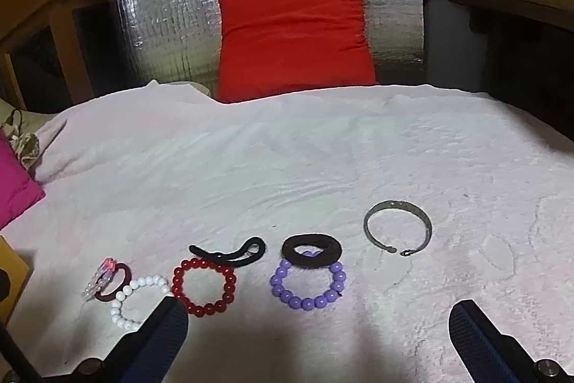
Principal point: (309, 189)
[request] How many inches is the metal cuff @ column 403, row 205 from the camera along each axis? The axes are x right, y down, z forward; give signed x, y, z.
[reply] (3.4, -0.1, 12.1)
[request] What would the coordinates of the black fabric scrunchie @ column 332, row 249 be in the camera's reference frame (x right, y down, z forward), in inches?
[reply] (0.5, 1.4, 10.6)
